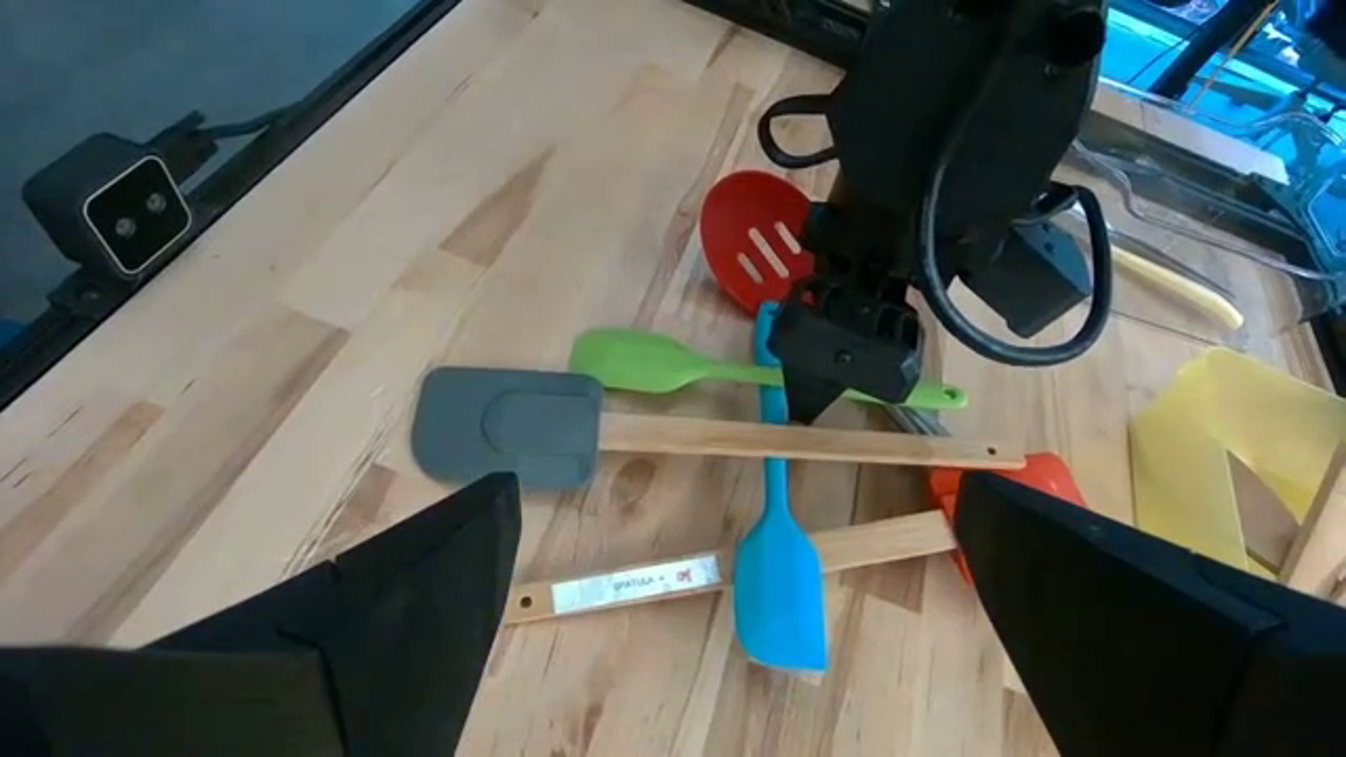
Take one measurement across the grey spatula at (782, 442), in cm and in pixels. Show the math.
Real span ≈ 30.1 cm
Opposite edges: (414, 422), (1021, 456)
Span in the image = √((1021 − 414)² + (456 − 422)²) = 608 px
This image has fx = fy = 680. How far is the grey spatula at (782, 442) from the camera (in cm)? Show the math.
Distance = focal length × real span ÷ span in the image = 680 × 30.1 ÷ 608 = 33.7 cm
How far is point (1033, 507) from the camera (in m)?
0.089
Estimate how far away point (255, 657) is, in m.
0.050
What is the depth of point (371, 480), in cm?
30.1
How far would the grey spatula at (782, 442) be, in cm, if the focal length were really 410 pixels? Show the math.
Distance = focal length × real span ÷ span in the image = 410 × 30.1 ÷ 608 = 20.3 cm
